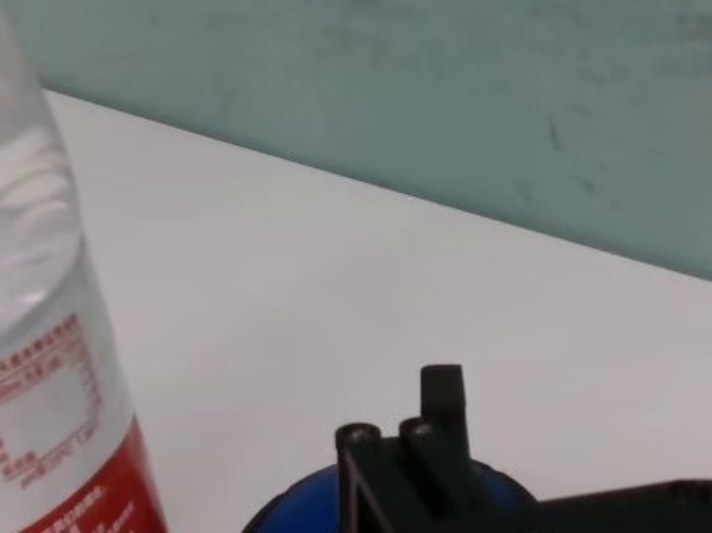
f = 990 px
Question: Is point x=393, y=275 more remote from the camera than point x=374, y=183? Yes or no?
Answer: no

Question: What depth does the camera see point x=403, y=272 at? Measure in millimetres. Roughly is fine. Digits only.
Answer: 437

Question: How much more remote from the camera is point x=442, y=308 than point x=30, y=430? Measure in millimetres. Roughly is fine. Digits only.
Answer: 243

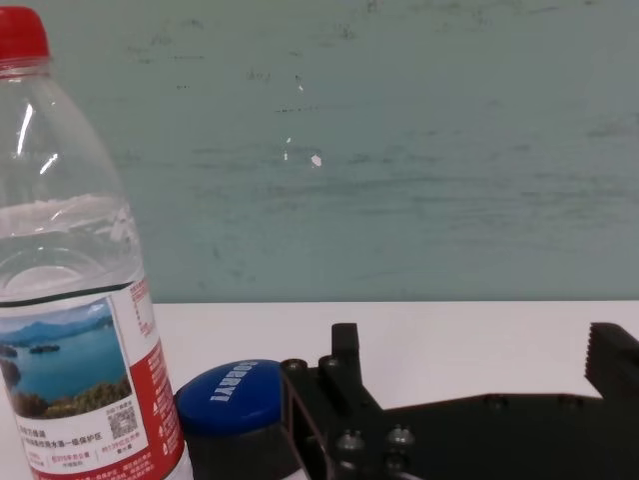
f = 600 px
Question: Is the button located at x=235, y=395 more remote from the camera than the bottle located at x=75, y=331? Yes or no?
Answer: yes

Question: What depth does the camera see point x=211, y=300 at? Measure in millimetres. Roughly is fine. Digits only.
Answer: 572

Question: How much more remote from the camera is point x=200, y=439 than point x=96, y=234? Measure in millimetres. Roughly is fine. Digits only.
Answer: 65

